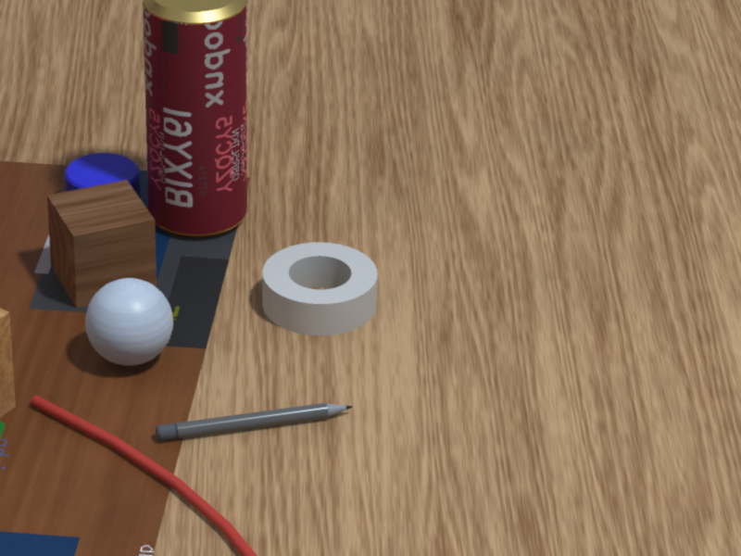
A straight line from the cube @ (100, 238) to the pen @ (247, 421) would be 0.14 meters long.
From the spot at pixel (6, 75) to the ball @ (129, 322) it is 0.33 meters.
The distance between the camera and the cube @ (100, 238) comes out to 1.25 meters.
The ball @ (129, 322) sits 1.20 meters from the camera.
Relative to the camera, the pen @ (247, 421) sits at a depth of 1.18 meters.
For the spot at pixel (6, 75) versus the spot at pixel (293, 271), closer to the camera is the spot at pixel (293, 271).
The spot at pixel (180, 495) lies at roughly 1.14 meters from the camera.
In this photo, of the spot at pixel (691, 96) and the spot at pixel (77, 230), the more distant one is the spot at pixel (691, 96).
